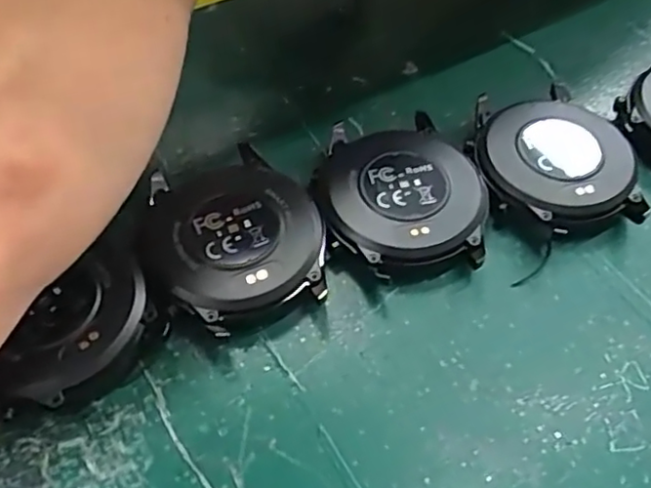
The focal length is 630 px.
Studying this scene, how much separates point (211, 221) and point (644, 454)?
0.374 ft

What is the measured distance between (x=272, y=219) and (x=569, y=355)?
0.08 m

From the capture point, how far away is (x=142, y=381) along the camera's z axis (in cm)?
14.8

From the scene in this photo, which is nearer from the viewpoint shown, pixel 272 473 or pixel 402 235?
pixel 272 473

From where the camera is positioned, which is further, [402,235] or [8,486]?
[402,235]

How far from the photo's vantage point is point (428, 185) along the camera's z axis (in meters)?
0.17

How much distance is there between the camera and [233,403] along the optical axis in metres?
0.14

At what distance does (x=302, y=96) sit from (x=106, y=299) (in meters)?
0.09

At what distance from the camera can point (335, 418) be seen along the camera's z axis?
142 millimetres

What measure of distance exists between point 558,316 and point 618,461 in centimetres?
3.6

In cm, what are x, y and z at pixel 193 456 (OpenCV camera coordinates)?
(-2.8, 4.6, 13.8)

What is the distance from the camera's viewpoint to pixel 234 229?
15.9 cm

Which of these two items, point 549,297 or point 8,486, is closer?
point 8,486

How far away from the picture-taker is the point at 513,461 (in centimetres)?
13.6

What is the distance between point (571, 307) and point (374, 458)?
0.06 meters

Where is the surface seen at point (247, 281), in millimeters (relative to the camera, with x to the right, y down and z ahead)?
(-19, 9, 152)

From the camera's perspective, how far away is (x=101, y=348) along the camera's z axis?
142 mm

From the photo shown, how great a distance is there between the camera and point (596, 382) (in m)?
0.15

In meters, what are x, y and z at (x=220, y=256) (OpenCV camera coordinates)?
(-0.026, 0.003, 0.154)

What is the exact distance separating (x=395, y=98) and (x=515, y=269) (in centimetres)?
7.1

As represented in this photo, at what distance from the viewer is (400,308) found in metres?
0.16
